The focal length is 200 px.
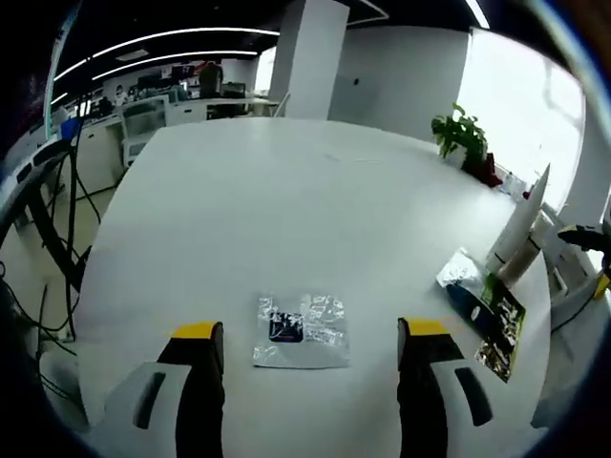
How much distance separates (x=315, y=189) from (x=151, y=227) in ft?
0.756

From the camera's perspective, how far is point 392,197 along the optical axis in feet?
1.078

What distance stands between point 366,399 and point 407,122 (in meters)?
2.966

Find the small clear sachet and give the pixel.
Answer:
(299, 329)

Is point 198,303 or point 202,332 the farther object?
point 198,303

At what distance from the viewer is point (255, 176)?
0.306 m

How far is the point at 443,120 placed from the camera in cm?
78.9

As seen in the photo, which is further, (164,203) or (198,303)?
(164,203)

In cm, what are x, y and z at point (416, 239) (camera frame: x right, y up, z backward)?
(13.9, -1.4, -23.8)

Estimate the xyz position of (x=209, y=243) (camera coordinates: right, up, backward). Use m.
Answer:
(-0.096, -0.014, -0.177)

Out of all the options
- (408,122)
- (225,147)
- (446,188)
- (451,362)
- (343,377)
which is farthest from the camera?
(408,122)

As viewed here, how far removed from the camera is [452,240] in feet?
0.830

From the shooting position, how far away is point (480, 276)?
192 mm

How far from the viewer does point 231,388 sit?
0.283 feet

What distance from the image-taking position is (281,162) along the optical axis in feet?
1.197

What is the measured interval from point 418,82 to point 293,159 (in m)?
2.771

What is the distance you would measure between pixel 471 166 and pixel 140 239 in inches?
52.28

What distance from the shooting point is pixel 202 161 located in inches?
13.05
